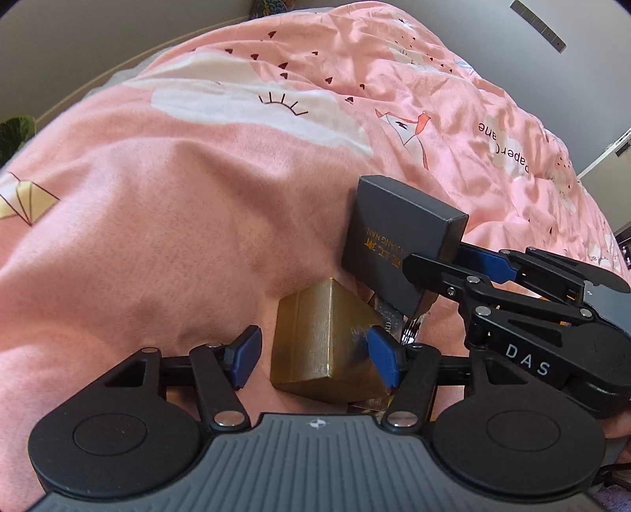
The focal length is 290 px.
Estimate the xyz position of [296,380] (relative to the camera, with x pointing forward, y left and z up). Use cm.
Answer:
(13.7, 1.0, -5.7)

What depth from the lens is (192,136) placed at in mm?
152

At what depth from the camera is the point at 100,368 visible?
0.075 meters

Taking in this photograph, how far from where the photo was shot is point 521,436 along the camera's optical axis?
0.045 m

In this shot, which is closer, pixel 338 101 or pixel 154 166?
pixel 154 166

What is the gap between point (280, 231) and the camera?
0.555ft

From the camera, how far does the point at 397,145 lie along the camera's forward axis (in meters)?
0.303

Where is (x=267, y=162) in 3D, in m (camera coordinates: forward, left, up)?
(0.162, 0.028, 0.059)

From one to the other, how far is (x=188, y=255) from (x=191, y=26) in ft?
5.843

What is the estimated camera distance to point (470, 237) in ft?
0.951

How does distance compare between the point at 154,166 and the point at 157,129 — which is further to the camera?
the point at 157,129

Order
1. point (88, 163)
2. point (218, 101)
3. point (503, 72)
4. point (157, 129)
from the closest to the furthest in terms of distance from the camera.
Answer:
point (88, 163) < point (157, 129) < point (218, 101) < point (503, 72)

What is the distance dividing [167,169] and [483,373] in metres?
0.146

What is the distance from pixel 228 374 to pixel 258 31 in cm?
43.2

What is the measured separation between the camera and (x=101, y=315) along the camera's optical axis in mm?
80

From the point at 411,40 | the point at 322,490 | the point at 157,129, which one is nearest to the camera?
the point at 322,490

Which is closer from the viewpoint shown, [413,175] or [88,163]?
[88,163]

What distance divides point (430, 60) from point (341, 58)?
379mm

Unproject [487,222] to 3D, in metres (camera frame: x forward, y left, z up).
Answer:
(0.319, -0.211, 0.051)

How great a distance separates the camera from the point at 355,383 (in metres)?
0.141

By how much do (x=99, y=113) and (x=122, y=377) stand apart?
16.7 centimetres

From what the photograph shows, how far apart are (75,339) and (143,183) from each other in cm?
6.9

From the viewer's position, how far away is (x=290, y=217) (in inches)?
6.68
